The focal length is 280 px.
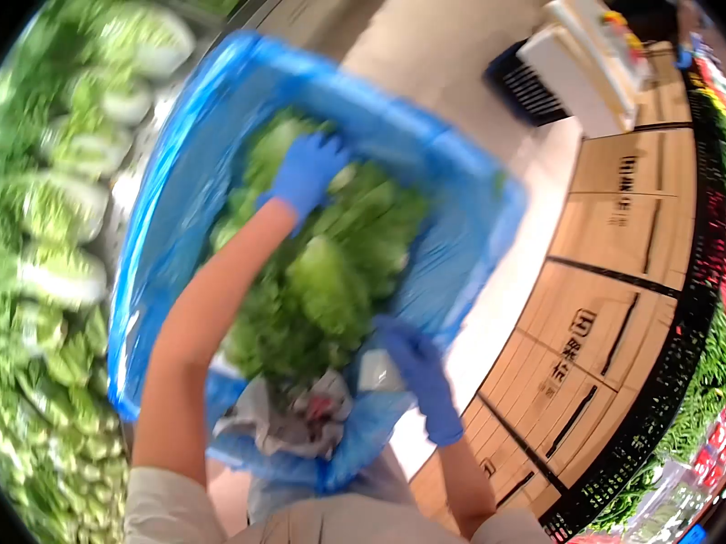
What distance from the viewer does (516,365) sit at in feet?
3.718

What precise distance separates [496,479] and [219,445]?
46.45 inches

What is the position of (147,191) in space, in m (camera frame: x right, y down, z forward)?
(-0.258, -0.097, 0.250)

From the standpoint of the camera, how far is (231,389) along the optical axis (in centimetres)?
45.2

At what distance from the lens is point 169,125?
23.8 centimetres

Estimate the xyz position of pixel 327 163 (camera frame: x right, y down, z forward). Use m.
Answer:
(-0.051, -0.152, 0.368)

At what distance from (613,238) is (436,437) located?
3.878ft

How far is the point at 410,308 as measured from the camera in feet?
1.438

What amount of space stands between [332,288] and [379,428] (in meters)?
0.225

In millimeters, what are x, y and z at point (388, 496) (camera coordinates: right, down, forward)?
(45, 421, 396)

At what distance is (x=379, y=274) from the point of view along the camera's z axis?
0.501m

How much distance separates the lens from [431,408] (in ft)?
0.914

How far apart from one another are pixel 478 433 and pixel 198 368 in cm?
135.2

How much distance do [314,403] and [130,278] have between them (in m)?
0.371

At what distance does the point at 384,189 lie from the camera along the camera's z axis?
1.538 ft

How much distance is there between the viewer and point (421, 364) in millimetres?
282

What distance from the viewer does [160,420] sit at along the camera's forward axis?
0.153 metres

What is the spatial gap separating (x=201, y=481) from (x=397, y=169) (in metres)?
0.513
